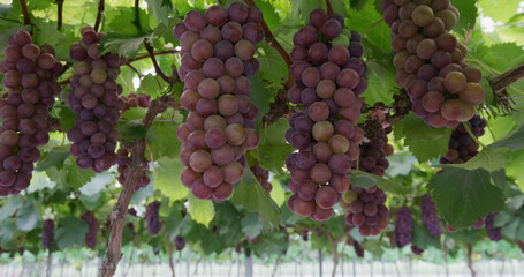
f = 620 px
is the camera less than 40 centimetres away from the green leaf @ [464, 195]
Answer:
No
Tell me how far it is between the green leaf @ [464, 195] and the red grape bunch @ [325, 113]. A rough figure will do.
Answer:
30 centimetres
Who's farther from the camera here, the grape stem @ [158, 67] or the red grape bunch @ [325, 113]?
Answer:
The grape stem
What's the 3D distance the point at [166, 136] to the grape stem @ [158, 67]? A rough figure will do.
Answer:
18 centimetres
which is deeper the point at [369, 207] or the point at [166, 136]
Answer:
The point at [166, 136]
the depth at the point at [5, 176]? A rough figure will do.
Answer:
83 centimetres
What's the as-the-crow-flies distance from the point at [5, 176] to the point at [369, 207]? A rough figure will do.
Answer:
49 centimetres
